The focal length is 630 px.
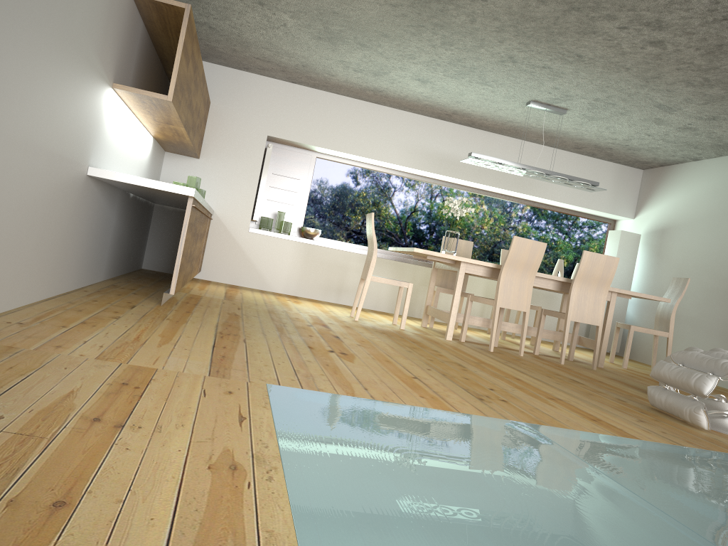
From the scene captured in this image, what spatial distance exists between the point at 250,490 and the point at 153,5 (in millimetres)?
3790

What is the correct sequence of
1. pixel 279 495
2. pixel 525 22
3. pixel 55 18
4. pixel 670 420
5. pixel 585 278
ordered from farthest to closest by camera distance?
1. pixel 585 278
2. pixel 525 22
3. pixel 670 420
4. pixel 55 18
5. pixel 279 495

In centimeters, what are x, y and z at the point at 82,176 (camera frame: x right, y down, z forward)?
(-170, -47, 381)

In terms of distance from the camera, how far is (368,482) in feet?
5.18

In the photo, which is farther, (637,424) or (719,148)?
(719,148)

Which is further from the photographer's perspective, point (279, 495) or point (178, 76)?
point (178, 76)

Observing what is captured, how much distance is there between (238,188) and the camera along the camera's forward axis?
7295mm

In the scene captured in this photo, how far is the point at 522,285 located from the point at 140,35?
12.1ft

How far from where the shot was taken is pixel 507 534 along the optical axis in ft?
4.65

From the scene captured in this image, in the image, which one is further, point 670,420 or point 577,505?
point 670,420

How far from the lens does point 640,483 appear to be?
81.7 inches

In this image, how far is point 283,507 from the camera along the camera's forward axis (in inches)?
52.3

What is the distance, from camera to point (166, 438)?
1.62 m

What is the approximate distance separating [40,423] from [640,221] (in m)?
7.97

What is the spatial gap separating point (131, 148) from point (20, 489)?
14.2ft

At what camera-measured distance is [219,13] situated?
553 centimetres

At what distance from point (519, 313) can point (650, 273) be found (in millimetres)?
1787

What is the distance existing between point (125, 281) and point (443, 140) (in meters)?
4.19

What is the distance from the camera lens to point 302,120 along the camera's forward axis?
742 cm

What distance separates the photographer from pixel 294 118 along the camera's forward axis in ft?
24.3

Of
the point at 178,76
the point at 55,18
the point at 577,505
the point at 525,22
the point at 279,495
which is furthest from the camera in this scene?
the point at 525,22

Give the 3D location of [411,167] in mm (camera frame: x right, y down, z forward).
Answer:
(577, -1058, 7695)

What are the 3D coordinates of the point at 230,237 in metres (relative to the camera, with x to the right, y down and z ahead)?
(-1.54, -0.19, 7.29)
